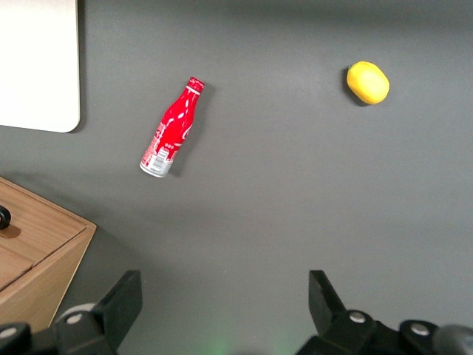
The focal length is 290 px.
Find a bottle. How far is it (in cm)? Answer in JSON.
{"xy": [174, 126], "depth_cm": 49.2}
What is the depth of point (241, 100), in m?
0.530
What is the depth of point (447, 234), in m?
0.593
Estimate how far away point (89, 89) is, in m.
0.525
